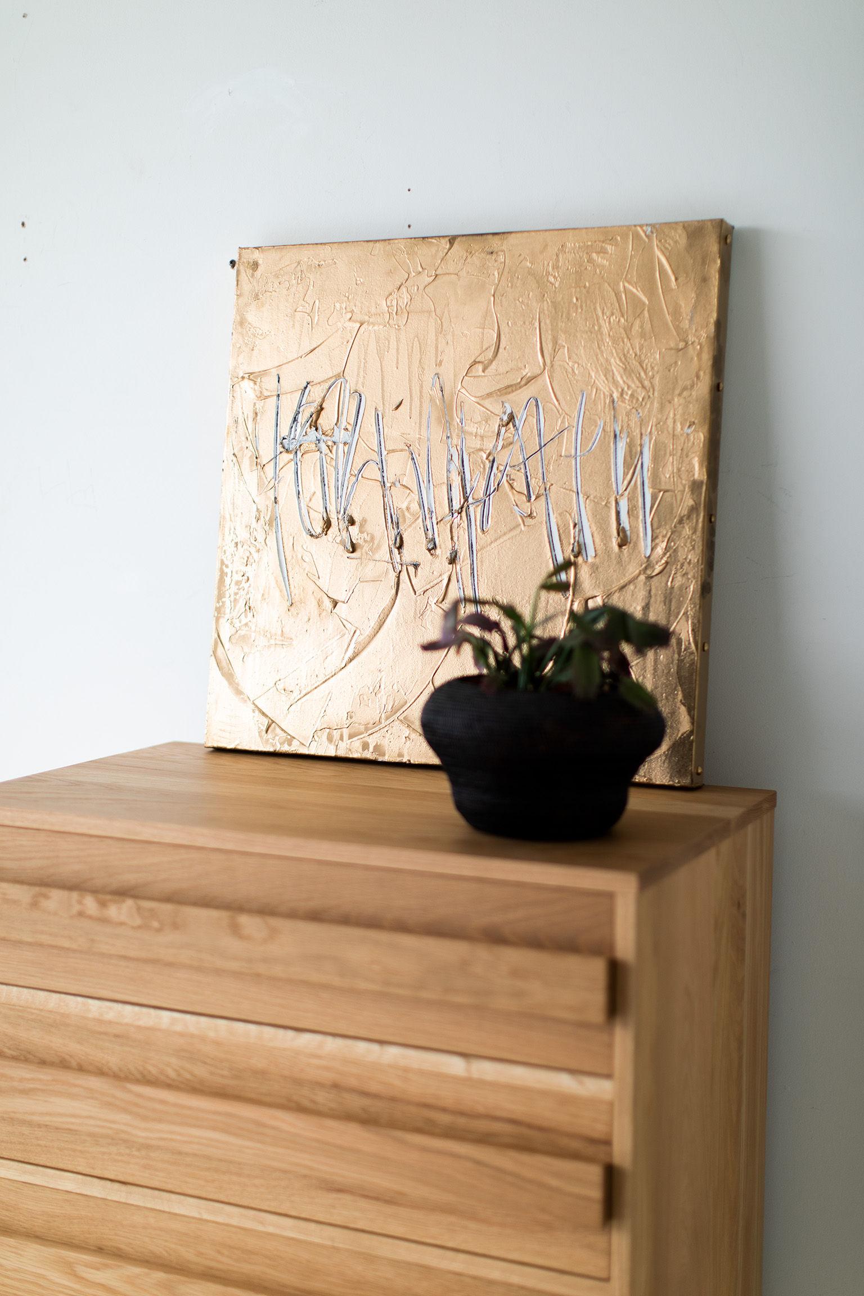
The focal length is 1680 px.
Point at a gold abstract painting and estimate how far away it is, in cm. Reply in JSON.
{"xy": [463, 469], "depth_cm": 160.0}
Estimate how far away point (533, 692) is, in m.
1.308
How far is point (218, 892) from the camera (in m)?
1.359
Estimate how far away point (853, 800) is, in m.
1.552
